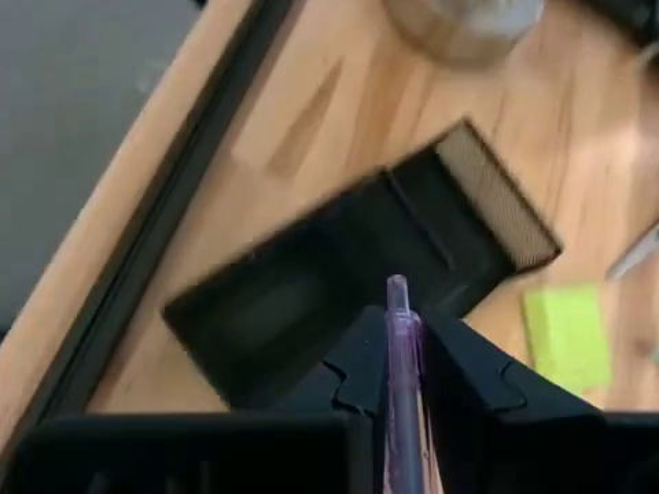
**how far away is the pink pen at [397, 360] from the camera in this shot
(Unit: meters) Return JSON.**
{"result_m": 0.093}

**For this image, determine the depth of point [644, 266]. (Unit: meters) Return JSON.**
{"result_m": 0.351}

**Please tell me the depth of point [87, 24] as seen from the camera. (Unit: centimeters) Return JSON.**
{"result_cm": 109.7}

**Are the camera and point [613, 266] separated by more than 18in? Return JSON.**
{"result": false}

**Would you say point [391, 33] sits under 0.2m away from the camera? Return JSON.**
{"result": false}

